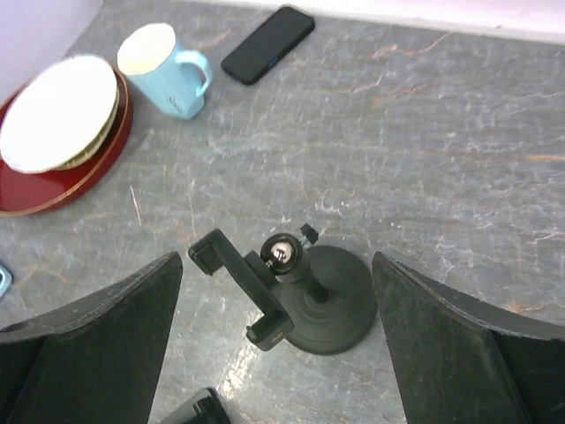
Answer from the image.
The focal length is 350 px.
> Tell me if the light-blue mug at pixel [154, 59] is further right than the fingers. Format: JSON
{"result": false}
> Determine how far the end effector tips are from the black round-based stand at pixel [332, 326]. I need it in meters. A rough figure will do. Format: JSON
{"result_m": 0.22}
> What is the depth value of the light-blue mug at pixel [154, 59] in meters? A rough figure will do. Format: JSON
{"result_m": 0.42}
